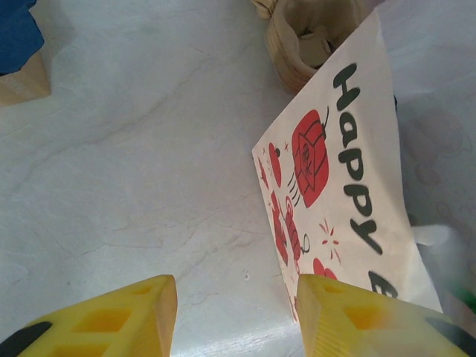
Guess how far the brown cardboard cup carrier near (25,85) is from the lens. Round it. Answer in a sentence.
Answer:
It's roughly 30 cm from the lens.
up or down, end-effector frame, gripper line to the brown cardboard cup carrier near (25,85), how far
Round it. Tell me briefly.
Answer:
3 cm up in the tool frame.
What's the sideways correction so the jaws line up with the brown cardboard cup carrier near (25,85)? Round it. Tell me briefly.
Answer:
Maybe 22 cm to the left.
